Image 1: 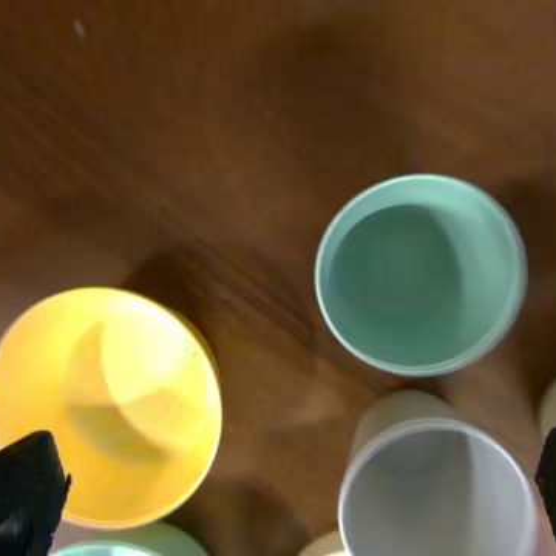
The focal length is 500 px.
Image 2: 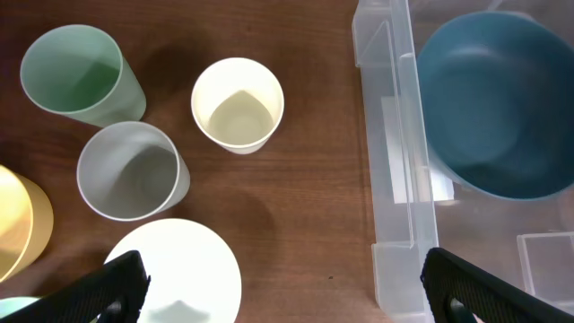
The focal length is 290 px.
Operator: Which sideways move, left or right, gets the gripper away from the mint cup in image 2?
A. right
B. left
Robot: A
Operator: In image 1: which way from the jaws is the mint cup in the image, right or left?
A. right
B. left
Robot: A
